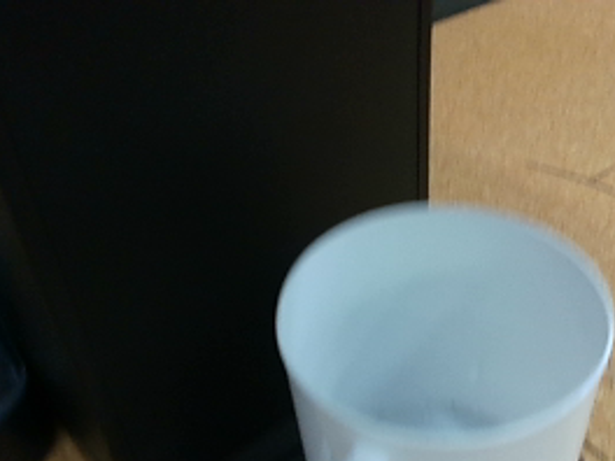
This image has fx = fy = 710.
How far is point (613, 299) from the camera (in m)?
0.323
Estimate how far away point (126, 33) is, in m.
0.141
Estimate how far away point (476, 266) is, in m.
0.190
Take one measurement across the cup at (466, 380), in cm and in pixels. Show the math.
Actual size ~ 6.1 cm
Opposite edges: (290, 380), (599, 380)
Apparent size = 599 - 290 = 309 px
